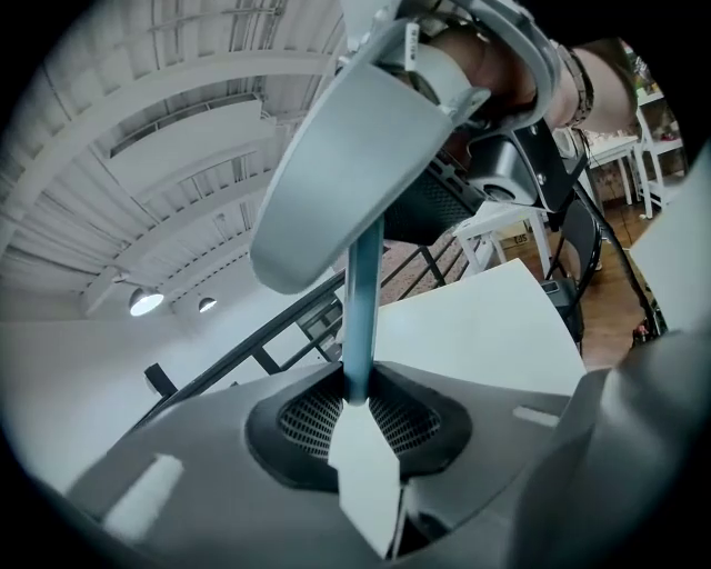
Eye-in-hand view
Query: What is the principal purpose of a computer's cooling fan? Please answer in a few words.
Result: To prevent components from overheating
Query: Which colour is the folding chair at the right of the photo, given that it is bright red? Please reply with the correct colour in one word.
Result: Black
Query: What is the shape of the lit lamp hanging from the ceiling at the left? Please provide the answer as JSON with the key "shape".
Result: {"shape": "round"}
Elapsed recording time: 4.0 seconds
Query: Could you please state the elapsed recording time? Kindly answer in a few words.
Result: 4.0 seconds
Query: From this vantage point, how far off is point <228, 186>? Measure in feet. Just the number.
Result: 6.7
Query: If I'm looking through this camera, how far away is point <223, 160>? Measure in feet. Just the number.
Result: 4.2
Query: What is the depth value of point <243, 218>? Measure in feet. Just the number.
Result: 10.6
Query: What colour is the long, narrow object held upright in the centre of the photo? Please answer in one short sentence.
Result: The long, narrow object is teal-blue.
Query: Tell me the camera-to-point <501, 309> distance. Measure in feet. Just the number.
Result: 1.0
